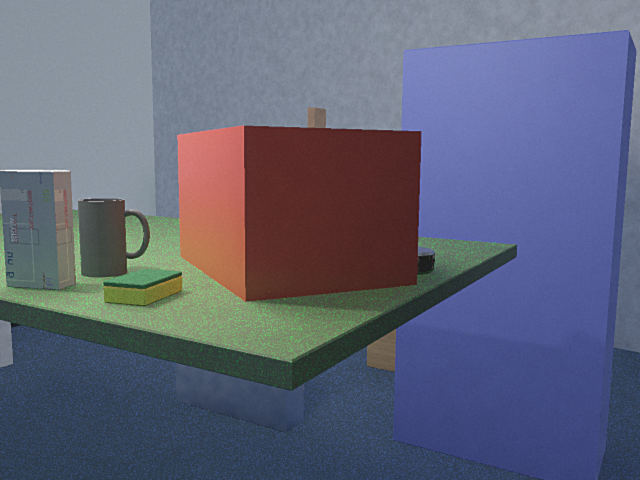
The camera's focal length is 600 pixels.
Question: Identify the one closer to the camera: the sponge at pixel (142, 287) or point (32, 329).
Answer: The sponge at pixel (142, 287)

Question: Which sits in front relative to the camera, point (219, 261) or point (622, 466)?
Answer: Point (219, 261)

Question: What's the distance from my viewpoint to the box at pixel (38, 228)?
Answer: 31.9 in

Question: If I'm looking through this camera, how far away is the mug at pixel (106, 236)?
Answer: 35.4 in

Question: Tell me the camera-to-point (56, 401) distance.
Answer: 99.2 in

